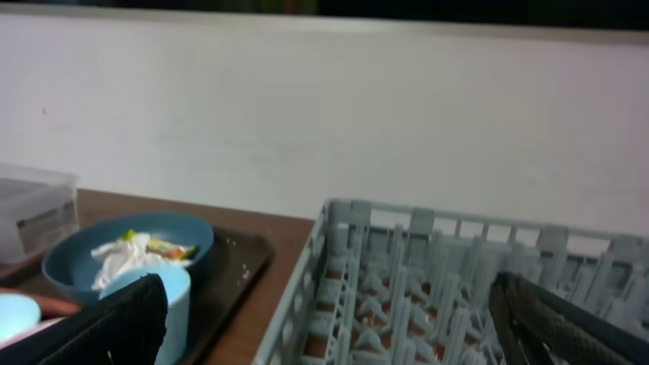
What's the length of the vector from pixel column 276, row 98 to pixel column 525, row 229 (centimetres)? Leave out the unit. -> 46.5
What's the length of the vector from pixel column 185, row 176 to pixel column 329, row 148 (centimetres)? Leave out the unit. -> 31.1
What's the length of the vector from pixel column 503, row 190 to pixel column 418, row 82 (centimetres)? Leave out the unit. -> 24.7
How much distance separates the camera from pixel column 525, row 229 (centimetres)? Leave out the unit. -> 49.3
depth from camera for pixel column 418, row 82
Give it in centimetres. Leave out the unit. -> 55.8
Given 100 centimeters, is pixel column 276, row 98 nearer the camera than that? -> Yes.
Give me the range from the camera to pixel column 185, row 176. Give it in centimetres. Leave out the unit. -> 68.4
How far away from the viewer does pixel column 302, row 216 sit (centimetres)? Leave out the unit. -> 66.8
